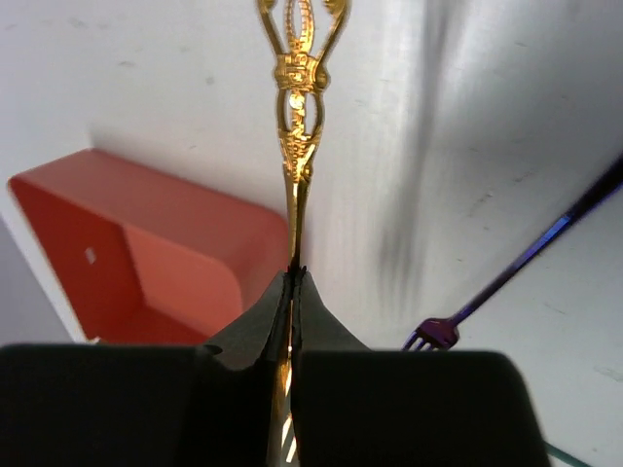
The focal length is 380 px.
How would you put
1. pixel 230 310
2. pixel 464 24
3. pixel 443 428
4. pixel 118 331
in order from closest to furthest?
pixel 443 428
pixel 464 24
pixel 230 310
pixel 118 331

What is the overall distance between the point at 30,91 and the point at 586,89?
381 millimetres

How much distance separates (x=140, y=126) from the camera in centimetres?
26.9

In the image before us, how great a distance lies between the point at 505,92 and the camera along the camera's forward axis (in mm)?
150

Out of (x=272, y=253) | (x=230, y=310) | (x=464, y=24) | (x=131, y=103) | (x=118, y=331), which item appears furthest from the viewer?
(x=118, y=331)

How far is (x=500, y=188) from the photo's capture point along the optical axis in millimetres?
171

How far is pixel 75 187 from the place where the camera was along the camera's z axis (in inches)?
10.24

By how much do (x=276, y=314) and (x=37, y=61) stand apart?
313 mm

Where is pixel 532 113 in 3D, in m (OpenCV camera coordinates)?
(0.088, -0.050, 0.149)

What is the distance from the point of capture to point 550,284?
0.605 feet

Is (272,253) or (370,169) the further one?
(272,253)

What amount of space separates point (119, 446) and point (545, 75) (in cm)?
17.0

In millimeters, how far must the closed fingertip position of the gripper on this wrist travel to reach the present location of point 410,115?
93

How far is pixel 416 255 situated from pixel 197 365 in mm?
192

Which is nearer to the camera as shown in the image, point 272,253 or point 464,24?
point 464,24

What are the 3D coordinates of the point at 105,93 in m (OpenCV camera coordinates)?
(-0.146, -0.103, 0.268)

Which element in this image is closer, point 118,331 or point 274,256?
point 274,256

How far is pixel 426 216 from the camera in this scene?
197mm

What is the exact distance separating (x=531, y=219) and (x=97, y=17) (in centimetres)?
27.2

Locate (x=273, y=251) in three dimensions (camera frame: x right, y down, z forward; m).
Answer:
(-0.024, 0.008, 0.236)

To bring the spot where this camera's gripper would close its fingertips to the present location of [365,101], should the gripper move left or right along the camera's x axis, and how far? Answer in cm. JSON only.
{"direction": "right", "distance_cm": 3.2}

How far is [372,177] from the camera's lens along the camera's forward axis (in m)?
0.201

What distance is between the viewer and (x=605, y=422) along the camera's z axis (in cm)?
21.3

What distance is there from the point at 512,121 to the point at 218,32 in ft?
0.493

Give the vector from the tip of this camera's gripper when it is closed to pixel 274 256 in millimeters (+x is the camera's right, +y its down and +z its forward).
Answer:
(-17, -6, 90)

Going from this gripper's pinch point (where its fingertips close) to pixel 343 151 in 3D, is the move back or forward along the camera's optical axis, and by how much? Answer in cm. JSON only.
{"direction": "forward", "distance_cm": 5.1}

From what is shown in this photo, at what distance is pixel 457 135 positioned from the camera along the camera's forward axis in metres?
0.168
